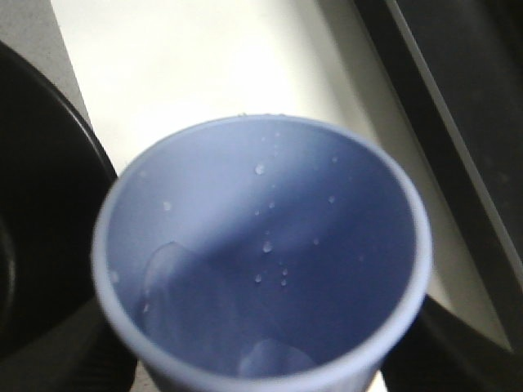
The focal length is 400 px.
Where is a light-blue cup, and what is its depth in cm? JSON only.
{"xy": [262, 252], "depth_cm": 15.1}
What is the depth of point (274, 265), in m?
0.153
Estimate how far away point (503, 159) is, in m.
0.281
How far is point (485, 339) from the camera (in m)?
0.082
